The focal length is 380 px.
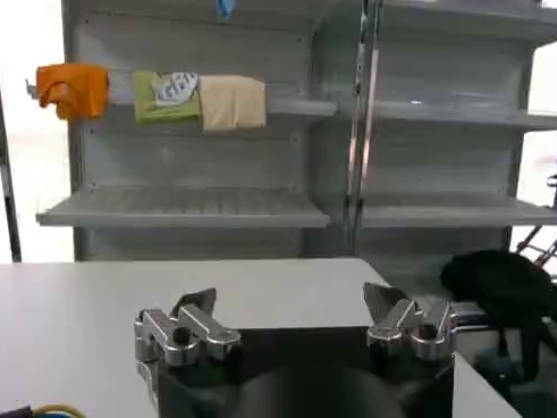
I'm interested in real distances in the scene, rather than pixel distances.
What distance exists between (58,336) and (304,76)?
1342 mm

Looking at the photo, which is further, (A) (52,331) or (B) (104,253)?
(B) (104,253)

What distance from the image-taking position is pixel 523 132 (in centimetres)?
169.2

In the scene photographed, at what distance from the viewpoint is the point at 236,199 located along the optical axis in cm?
139.8

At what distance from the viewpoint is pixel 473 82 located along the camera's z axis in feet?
5.395

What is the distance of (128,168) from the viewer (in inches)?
58.64

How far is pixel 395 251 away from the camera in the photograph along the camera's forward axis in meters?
1.711

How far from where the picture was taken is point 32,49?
1533 millimetres

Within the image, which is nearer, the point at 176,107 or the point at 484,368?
the point at 176,107

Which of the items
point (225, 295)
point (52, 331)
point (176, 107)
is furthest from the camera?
point (176, 107)

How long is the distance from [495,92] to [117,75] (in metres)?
1.555

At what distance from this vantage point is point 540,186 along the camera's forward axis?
1816 millimetres

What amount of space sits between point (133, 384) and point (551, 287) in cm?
137.1

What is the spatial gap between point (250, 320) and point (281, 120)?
3.804 ft

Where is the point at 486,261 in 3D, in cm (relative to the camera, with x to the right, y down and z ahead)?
(79.5, 20.2, 141.9)

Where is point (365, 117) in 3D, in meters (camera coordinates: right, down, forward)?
(0.251, -0.262, 1.084)

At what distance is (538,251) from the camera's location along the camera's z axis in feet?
6.120

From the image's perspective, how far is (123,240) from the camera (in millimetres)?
1523

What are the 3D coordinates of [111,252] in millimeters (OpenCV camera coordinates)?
(-678, 177, 1526)

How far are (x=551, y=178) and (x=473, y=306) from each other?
34.73 inches

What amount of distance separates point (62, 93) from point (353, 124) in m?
0.812

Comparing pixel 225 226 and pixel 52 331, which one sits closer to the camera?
pixel 52 331

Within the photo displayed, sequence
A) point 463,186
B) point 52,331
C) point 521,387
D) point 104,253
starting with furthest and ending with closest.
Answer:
point 463,186 → point 104,253 → point 521,387 → point 52,331
